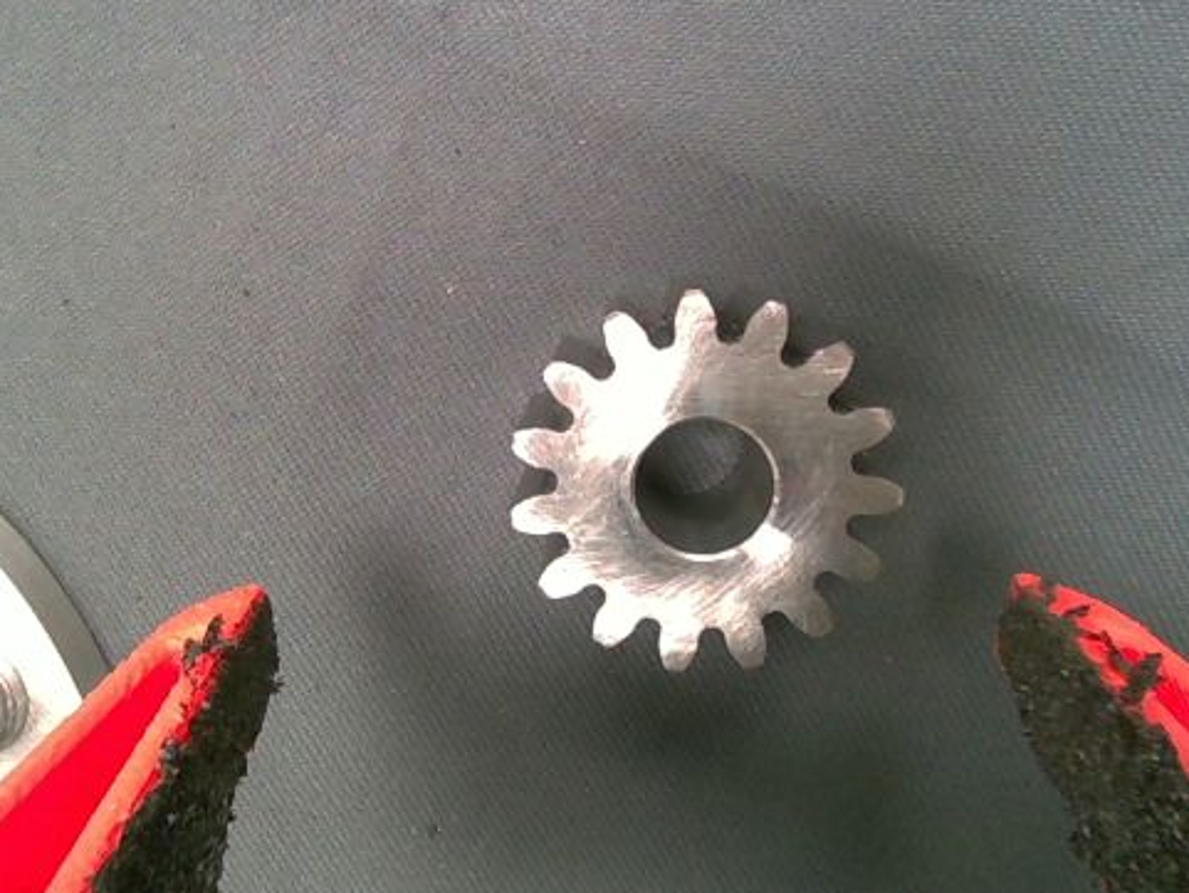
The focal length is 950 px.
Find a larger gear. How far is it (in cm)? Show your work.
Location: (690, 377)
Edges: (557, 481), (888, 481)
Size in pixels = 888 - 557 = 331 px
Physical size ≈ 3.8 cm
Depth = focal length * physical size / size in pixels = 950 * 3.8 / 331 = 10.9 cm
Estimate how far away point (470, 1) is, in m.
0.12
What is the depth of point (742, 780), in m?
0.13
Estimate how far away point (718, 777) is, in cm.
12.9
